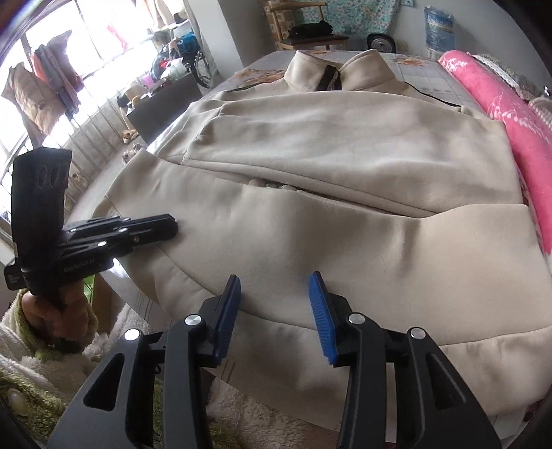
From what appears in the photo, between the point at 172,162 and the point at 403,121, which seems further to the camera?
the point at 172,162

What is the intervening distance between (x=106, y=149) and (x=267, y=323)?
2.663 metres

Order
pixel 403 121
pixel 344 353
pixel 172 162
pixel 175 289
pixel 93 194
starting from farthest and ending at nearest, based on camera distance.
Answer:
pixel 93 194 > pixel 172 162 > pixel 403 121 > pixel 175 289 > pixel 344 353

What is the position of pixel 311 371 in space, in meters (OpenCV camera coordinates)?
(0.021, 0.081, 0.100)

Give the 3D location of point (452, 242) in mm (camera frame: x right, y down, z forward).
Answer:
(118, 9, 103)

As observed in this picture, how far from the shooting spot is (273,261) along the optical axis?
137mm

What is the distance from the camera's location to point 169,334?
0.066 metres

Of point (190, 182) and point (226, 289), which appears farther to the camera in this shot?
point (190, 182)

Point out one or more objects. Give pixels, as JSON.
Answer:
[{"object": "chair", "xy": [315, 41]}, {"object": "pink blanket", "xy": [518, 120]}]

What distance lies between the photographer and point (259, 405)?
10.2cm

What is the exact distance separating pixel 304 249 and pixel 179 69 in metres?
1.713

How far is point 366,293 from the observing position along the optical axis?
114 mm

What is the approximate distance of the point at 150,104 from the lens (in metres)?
1.112

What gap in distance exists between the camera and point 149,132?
1.243m

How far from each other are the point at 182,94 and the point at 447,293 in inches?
65.68

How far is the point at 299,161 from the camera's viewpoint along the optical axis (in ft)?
0.554

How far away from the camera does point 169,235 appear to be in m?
0.169

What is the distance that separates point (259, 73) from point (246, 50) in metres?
1.419
